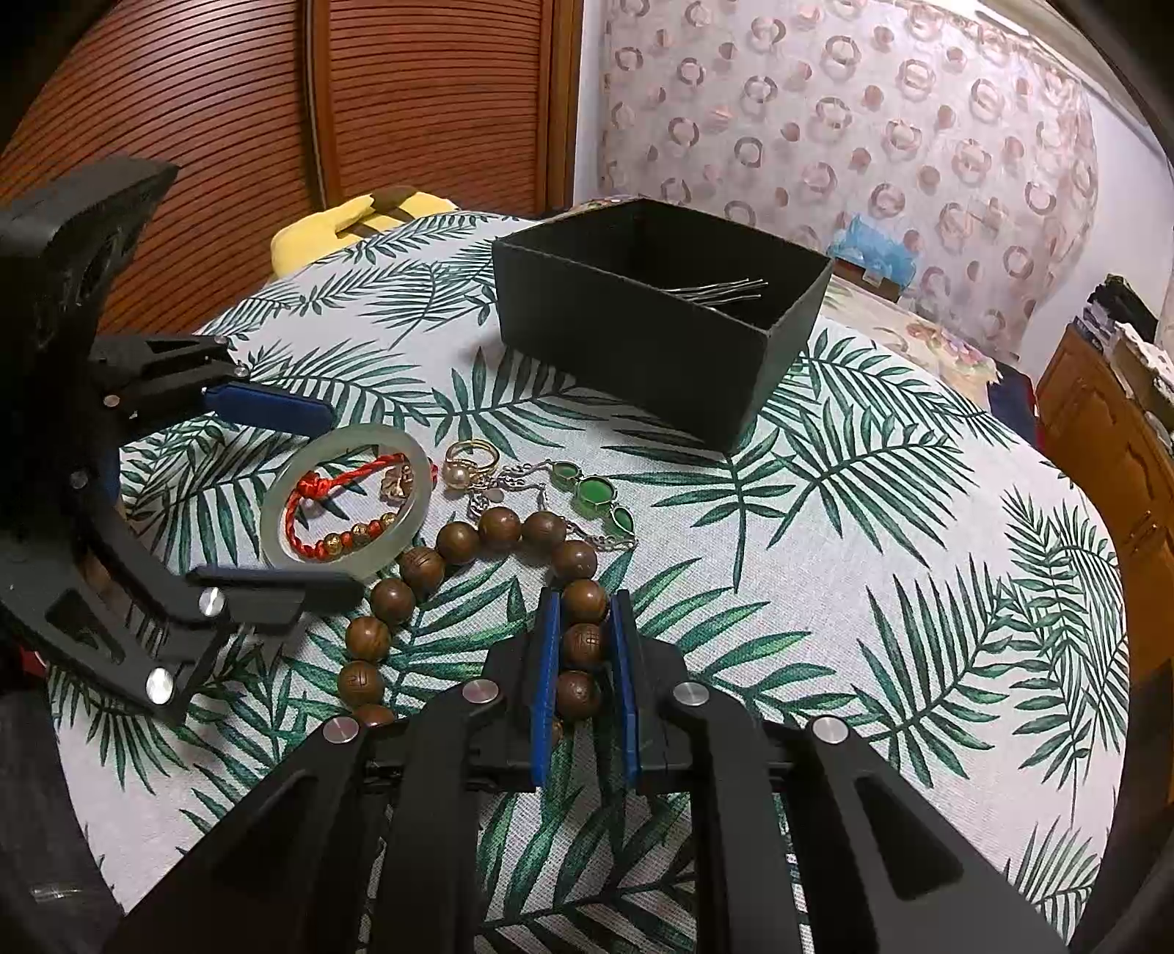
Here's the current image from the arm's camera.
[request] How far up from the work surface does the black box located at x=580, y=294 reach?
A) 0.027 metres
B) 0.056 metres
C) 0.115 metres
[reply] B) 0.056 metres
